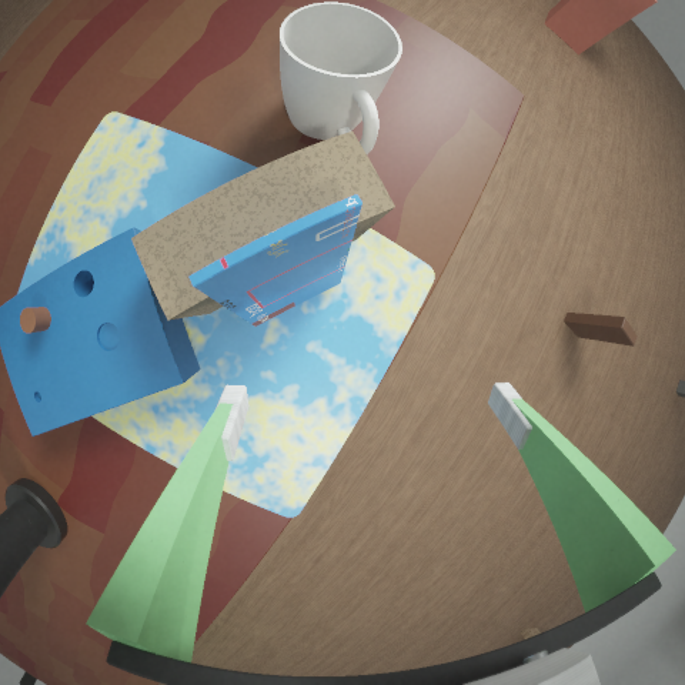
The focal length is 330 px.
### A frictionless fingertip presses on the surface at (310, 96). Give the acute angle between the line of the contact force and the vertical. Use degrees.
89 deg

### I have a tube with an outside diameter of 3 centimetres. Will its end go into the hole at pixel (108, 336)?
nope

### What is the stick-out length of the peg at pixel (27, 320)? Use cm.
2 centimetres

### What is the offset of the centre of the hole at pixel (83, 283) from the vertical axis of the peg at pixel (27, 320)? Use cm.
5 centimetres

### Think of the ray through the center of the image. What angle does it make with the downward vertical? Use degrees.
12 deg

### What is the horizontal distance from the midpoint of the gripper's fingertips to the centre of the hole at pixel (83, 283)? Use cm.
19 centimetres

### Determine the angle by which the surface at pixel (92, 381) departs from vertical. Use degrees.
90 deg

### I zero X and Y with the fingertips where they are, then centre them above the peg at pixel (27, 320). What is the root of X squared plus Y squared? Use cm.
23 centimetres

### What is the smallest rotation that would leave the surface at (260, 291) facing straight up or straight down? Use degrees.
78 deg

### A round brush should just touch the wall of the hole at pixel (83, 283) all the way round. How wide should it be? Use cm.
2 centimetres

